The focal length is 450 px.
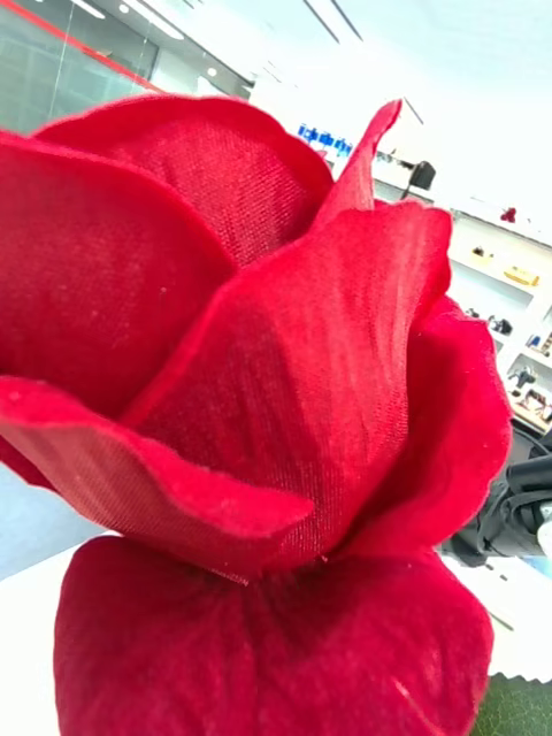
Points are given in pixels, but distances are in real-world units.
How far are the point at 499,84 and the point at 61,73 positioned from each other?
4331 millimetres

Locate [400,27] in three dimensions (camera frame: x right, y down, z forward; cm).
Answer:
(112.3, -301.6, 393.5)

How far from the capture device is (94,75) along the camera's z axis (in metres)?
4.890

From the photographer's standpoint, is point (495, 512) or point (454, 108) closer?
point (495, 512)

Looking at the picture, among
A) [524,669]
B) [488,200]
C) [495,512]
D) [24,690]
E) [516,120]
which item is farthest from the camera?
[488,200]

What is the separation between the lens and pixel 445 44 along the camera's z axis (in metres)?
3.862

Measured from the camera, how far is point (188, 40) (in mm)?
5286

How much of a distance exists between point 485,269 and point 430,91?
1.901 metres

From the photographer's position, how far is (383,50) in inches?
169.31

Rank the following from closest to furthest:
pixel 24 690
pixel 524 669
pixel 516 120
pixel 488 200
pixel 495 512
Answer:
pixel 24 690
pixel 495 512
pixel 524 669
pixel 516 120
pixel 488 200

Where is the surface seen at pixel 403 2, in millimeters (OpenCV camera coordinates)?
(1068, -3018, 3678)

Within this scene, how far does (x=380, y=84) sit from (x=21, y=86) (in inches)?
146.33

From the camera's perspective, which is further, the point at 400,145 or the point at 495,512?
the point at 400,145

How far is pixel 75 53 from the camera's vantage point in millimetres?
4675

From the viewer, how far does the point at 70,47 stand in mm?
4618

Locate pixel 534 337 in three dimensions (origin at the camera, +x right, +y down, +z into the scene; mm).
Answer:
(2730, -320, 4692)

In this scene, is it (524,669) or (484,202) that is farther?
(484,202)

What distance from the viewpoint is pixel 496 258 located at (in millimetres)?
4772

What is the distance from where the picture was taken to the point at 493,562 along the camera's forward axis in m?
0.754

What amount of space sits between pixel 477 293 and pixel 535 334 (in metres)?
0.716

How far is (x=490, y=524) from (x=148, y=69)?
6181 millimetres

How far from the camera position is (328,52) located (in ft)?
15.405

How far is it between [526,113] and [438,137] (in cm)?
92.6
